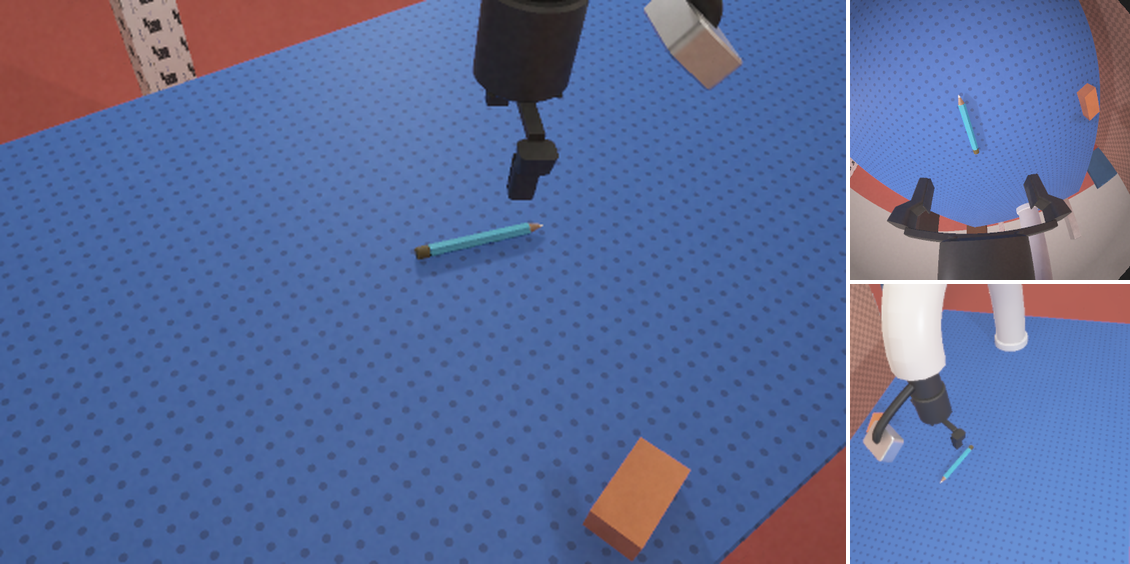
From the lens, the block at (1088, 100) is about 155 mm away.
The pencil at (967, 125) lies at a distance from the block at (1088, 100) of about 198 mm.
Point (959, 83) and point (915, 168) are 196 mm apart.
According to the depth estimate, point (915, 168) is 225 mm from the camera.
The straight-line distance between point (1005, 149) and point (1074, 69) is 178 mm.
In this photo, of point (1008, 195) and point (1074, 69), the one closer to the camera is point (1074, 69).
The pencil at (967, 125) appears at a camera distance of 169 mm.
